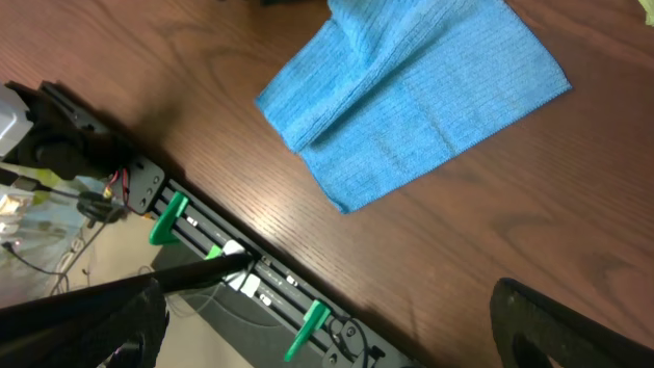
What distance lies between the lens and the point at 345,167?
418 mm

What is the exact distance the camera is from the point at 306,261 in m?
0.42

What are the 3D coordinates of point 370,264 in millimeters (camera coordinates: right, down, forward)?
(52, 96, 402)

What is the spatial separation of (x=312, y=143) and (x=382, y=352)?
25.5 centimetres

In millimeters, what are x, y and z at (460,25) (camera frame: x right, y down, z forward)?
(158, -188, 398)

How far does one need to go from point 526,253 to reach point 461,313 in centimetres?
9.6

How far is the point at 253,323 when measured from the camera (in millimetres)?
429

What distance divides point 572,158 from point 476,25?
18.3cm

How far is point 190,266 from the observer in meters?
0.33

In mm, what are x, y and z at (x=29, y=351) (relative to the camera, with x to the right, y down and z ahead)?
(-50, 28, 56)

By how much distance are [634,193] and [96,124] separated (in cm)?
67.2

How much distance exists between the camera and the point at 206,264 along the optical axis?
1.146 feet

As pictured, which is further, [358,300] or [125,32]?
[125,32]

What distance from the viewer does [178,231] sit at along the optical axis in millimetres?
454

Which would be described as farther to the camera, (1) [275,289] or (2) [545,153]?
(1) [275,289]

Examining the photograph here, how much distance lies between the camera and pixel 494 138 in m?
0.38

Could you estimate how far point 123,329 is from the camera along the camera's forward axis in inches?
2.95

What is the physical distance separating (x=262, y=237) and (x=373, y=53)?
0.27m

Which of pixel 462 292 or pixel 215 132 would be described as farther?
pixel 215 132

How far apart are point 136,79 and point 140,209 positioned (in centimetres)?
20.9

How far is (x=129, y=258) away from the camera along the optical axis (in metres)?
0.49

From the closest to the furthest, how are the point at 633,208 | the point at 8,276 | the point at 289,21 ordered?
the point at 633,208
the point at 289,21
the point at 8,276

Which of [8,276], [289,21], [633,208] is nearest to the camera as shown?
[633,208]
